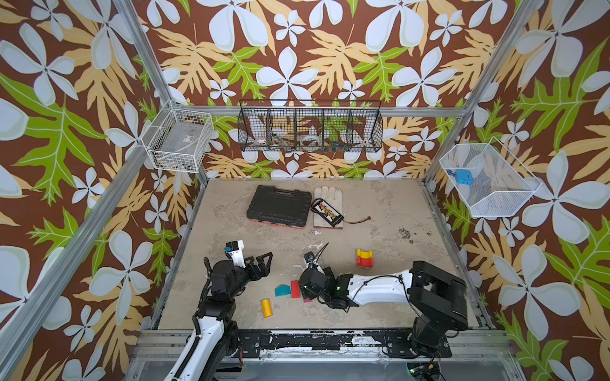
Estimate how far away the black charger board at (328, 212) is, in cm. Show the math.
Opposite edges: (317, 202), (339, 223)
Actual size ≈ 13.8 cm
Size in pixels = √((339 - 317)² + (223 - 202)²) = 30 px
Focal length ≈ 230 px
Distance from the camera = focal length × actual size / size in pixels = 230 × 13.8 / 30 = 105.8 cm
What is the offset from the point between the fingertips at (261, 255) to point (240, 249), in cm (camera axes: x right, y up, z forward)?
-5.3, 3.8, -8.3
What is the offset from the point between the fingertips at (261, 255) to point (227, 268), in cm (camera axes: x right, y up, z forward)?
-6.4, 0.6, -18.6
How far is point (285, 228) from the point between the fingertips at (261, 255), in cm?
21.5
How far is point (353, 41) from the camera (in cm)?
77.4
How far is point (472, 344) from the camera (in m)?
0.773
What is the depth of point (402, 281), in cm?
49.9
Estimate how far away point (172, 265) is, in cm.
97.6
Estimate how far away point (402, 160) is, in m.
1.169
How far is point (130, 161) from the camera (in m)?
0.708
